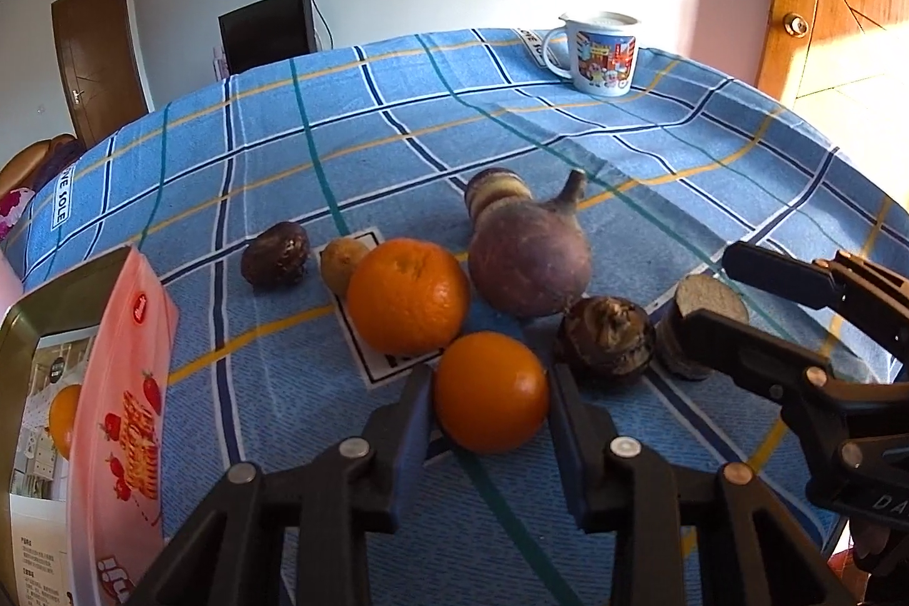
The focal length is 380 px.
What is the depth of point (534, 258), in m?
0.128
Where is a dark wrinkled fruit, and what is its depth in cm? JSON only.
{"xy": [276, 256], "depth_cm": 15.6}
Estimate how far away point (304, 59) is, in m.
0.338
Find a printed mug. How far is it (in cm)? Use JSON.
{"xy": [602, 39], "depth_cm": 34.8}
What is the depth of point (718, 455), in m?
0.111
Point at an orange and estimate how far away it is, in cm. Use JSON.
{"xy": [491, 386], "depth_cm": 10.3}
